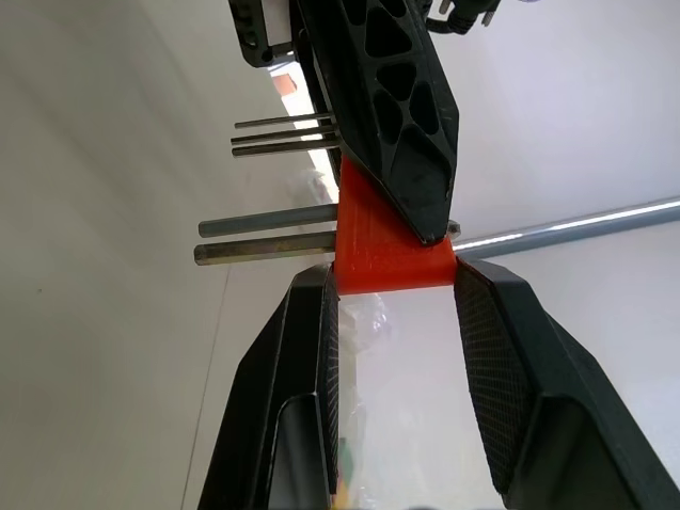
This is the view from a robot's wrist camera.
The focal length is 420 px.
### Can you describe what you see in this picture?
Two black gripper fingers reach toward a red-orange holder with several metal hex keys sticking out of its left side, with another black gripper-like part at the top, against a pale background.

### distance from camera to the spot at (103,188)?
around 24.2 centimetres

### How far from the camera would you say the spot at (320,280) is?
around 8.2 centimetres

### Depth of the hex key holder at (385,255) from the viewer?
around 9.2 centimetres

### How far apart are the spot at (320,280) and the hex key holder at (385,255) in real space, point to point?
around 1.7 centimetres

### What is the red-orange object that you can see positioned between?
Two black gripper fingers

